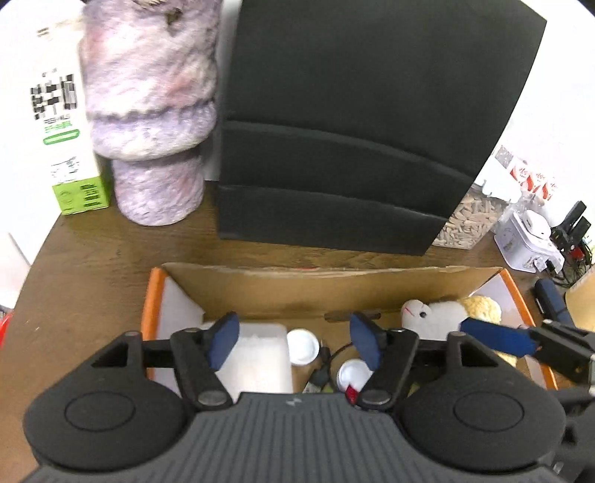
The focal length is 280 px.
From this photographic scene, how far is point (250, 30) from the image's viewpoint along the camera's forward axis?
0.481ft

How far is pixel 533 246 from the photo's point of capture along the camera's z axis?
318 millimetres

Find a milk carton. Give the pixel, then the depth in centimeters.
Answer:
[71, 149], 20.5 centimeters

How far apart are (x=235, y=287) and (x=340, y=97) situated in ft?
0.540

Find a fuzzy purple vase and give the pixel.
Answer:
(153,123)

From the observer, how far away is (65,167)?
216 mm

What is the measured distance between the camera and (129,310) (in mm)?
211

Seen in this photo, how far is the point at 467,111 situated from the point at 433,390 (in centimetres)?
23.6

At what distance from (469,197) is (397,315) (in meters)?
0.168

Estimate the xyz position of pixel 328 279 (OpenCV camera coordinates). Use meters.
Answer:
(0.024, 0.023, 0.202)

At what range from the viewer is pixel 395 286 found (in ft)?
0.726

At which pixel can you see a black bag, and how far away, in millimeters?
(353,123), 208 millimeters

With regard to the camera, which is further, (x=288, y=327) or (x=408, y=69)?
(x=288, y=327)

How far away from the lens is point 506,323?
221 mm

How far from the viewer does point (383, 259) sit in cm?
31.6

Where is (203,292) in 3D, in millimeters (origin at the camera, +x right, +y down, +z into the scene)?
(-67, 32, 194)

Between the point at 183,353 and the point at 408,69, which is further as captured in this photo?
the point at 408,69

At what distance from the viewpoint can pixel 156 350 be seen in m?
0.086

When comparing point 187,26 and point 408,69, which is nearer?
point 187,26

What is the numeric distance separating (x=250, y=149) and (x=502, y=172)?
0.328 meters
